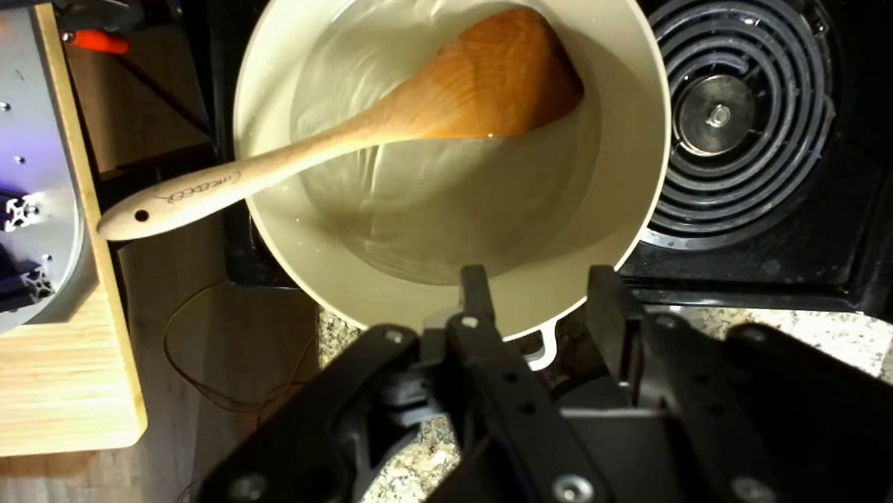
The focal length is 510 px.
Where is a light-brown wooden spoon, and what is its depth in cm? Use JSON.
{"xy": [497, 84], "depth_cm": 34.1}
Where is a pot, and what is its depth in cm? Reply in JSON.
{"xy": [605, 200], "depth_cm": 34.5}
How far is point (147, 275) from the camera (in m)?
1.37
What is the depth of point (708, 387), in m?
0.09
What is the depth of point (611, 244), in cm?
32.5
